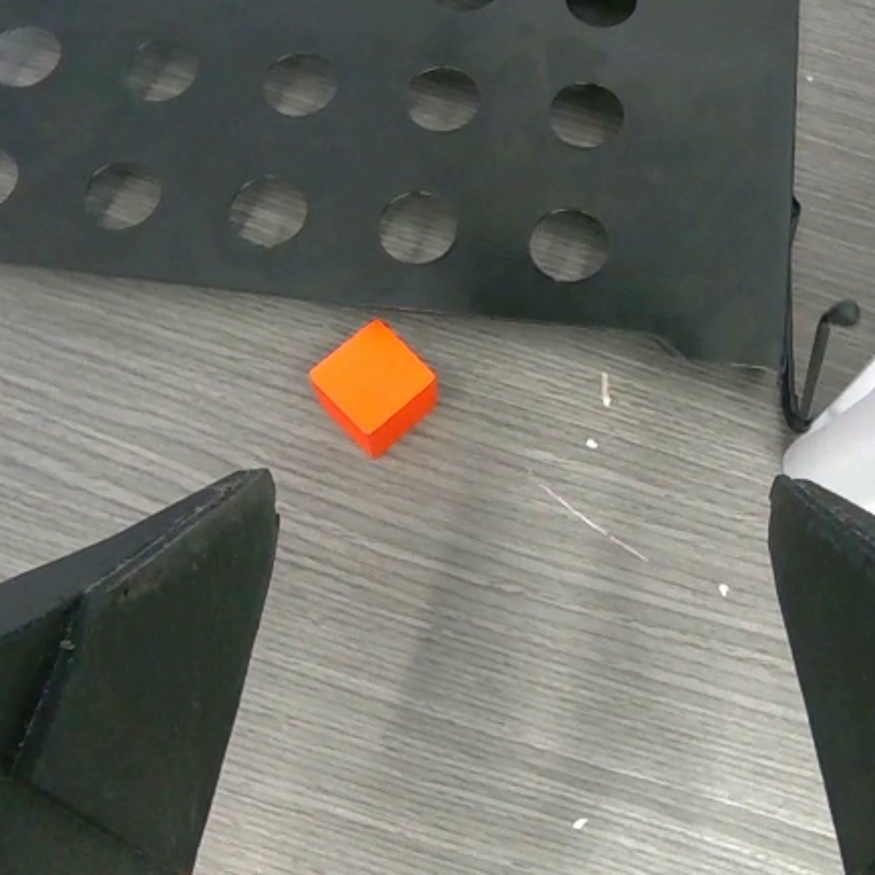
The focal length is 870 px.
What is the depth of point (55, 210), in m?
0.259
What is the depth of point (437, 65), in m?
0.286
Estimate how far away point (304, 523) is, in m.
0.241
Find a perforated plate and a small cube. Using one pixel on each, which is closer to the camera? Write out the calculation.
Perforated plate: pixel (407, 109), depth ≈ 28.0 cm
Small cube: pixel (373, 381), depth ≈ 23.7 cm
Compare the depths: 23.7 < 28.0
Closer: small cube
